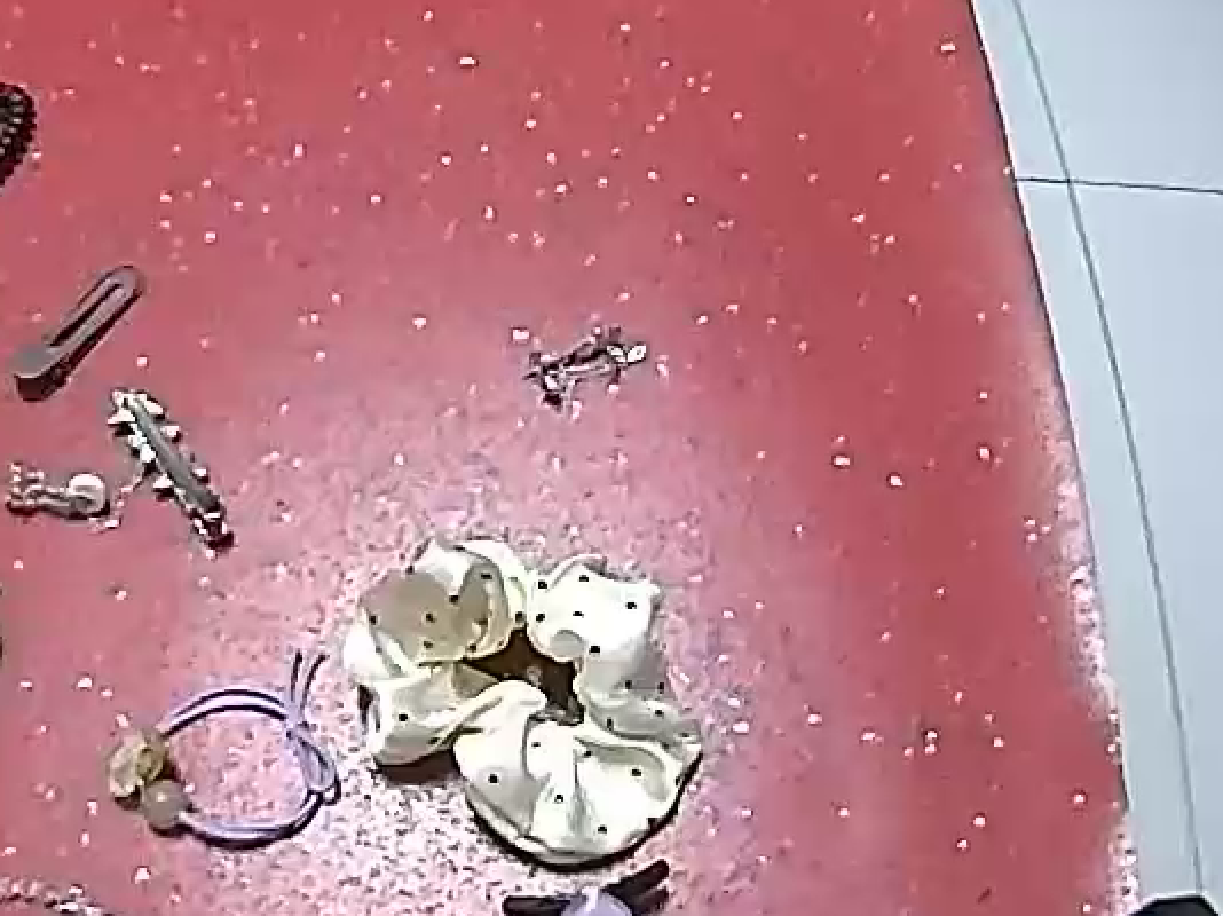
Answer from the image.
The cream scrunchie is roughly 6.9 cm across.
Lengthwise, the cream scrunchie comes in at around 9.7 cm.
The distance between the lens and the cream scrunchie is 36.3 cm.
